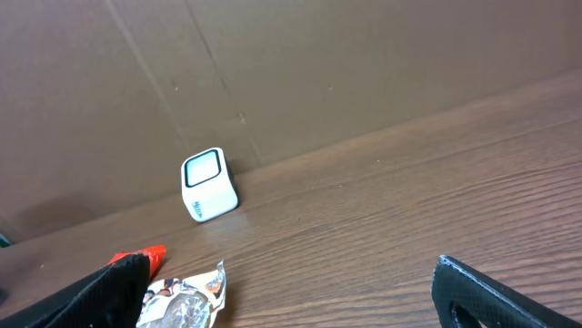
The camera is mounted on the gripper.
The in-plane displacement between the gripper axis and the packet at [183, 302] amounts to 11.3 centimeters to the left and 19.4 centimeters down.
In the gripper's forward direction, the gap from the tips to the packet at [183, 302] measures 15.0 centimeters.
